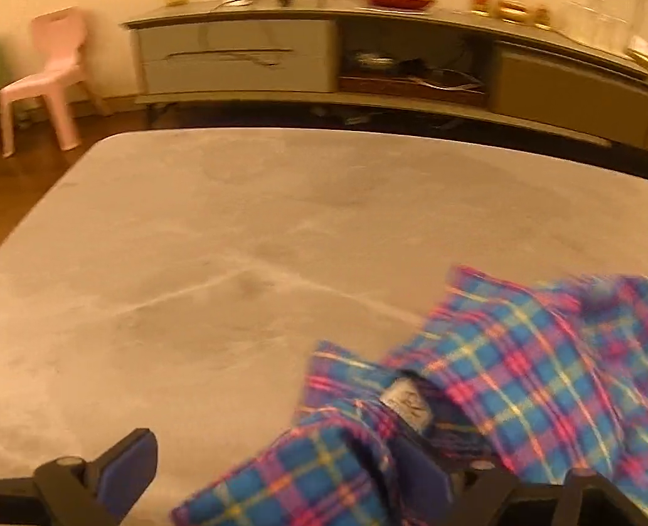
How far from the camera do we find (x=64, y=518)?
0.199 feet

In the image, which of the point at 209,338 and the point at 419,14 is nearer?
the point at 209,338

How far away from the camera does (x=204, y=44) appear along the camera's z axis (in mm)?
1304

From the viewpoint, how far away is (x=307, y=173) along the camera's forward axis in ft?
1.091

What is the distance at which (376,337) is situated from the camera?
8.23 inches

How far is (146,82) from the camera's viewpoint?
138.1 cm

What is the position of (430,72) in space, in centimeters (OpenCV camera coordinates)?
(37.2, -65.9, 147.7)

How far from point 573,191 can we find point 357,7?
3.993 ft

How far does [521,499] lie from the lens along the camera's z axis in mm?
77

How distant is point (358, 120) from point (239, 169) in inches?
52.29

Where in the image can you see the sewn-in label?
[408, 404]

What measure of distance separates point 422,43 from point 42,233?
1505mm

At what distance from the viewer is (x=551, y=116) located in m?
1.339

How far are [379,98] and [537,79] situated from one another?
1.681 ft

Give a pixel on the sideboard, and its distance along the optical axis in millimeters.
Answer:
(333, 56), 1318 millimeters

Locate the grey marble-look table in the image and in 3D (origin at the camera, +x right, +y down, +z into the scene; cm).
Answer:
[207,256], at (-6.5, -0.4, 25.4)

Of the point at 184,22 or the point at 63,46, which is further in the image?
the point at 63,46

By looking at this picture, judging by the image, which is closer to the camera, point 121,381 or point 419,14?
point 121,381

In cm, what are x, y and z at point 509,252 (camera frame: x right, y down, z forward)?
(11.3, -0.9, 26.9)

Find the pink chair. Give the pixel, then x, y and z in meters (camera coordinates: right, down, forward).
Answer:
(51, 74), at (-1.009, -0.771, 1.467)

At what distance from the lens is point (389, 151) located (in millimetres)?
371
